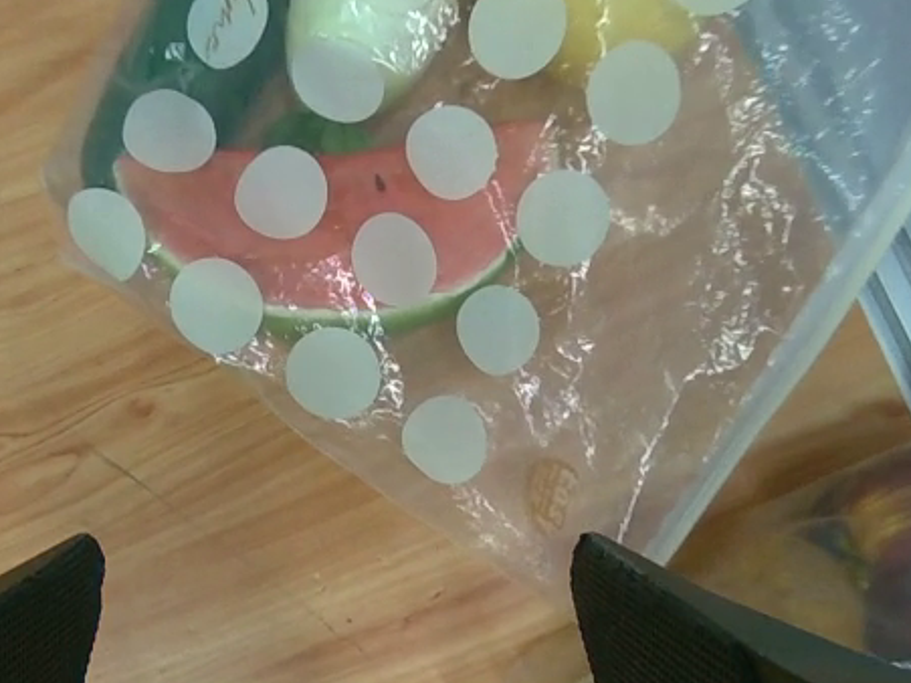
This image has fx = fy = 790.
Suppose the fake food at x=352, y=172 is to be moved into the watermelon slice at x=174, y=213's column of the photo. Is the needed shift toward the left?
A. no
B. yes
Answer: B
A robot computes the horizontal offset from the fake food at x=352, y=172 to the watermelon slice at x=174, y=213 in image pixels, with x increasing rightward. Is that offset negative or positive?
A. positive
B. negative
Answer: B
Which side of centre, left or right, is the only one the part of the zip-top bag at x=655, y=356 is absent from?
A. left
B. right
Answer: A
